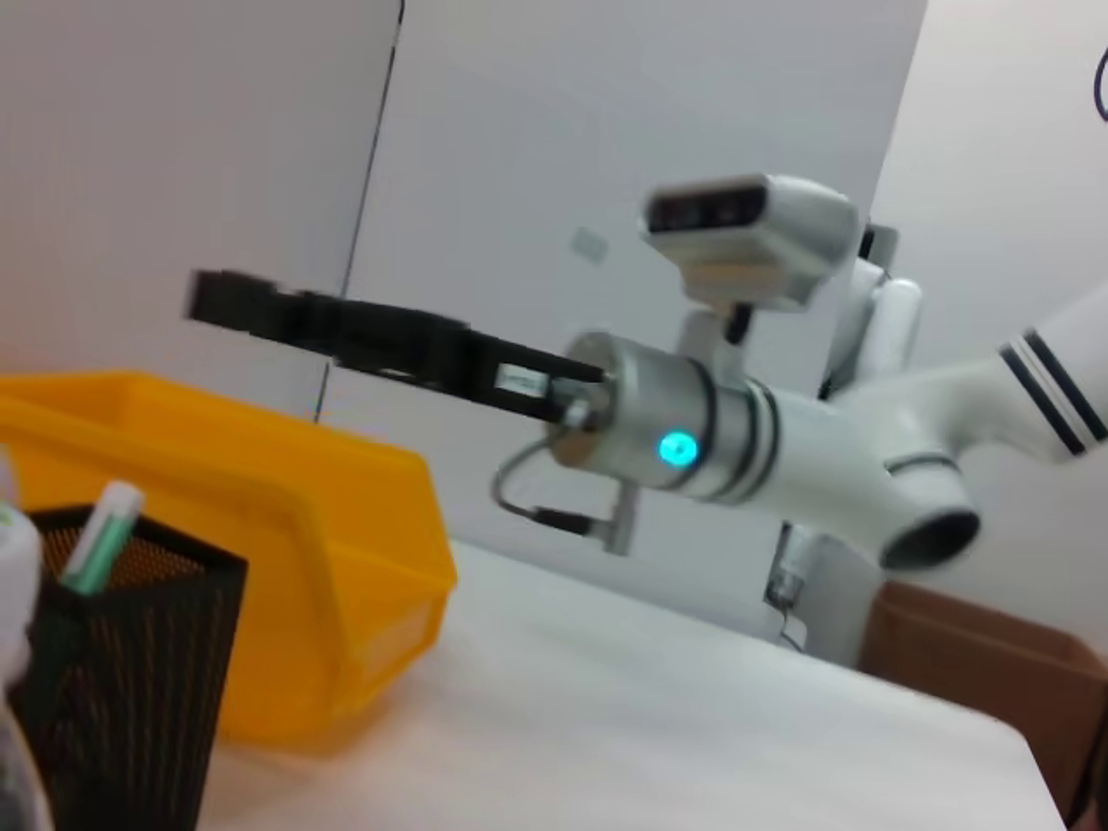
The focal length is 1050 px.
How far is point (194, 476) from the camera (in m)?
0.450
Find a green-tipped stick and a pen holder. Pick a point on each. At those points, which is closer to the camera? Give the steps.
Green-tipped stick: at (101, 528), depth ≈ 36.8 cm
Pen holder: at (122, 669), depth ≈ 32.5 cm
Comparison: 32.5 < 36.8
Answer: pen holder
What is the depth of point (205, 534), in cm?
45.6
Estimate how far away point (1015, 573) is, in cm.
271.4
